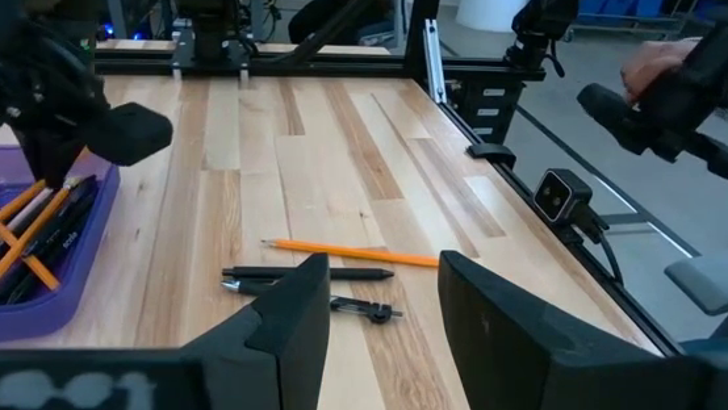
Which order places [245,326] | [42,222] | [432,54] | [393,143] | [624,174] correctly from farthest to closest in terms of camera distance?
[624,174], [432,54], [393,143], [42,222], [245,326]

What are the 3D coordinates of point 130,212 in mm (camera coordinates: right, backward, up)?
(-226, -403, -7)

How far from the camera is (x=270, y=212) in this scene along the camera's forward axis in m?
0.430

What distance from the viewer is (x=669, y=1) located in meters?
4.230

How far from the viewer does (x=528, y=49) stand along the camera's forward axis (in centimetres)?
83.3

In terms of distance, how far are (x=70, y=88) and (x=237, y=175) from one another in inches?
7.84

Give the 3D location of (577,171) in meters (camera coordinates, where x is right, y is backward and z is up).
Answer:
(1.131, -2.286, 0.179)

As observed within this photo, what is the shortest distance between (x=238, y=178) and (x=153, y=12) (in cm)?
272.6

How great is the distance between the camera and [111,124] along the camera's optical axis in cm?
30.8

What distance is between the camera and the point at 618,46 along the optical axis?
450.7cm

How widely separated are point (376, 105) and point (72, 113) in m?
0.448

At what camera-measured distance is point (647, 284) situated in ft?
5.378

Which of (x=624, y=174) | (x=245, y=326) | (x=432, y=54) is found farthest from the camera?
(x=624, y=174)

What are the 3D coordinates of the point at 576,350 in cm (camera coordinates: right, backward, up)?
(3.0, -6.2, -2.1)

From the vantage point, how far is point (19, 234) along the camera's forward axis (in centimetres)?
34.4

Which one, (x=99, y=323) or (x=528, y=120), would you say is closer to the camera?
(x=99, y=323)

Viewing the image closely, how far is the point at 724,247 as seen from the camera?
187.7cm

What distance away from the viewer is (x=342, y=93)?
697 mm

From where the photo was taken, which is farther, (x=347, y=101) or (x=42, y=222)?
(x=347, y=101)

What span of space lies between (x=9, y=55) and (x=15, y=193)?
0.192 m

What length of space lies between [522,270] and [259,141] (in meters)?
0.345

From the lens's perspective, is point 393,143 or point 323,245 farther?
point 393,143

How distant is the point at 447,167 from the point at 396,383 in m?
0.313
